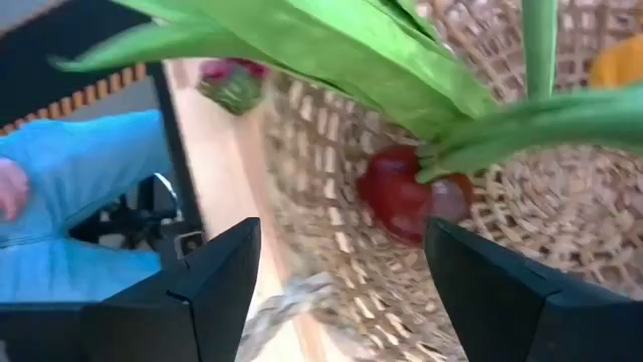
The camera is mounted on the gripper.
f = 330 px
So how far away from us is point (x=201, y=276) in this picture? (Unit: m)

0.067 meters.

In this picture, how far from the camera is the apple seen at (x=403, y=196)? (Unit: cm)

25.9 centimeters.

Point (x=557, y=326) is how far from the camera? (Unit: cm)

5.6 centimeters.

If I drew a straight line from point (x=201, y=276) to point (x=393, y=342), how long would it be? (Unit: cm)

30.6 centimeters.

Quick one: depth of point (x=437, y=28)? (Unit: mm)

319 millimeters.

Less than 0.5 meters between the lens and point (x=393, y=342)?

Yes.

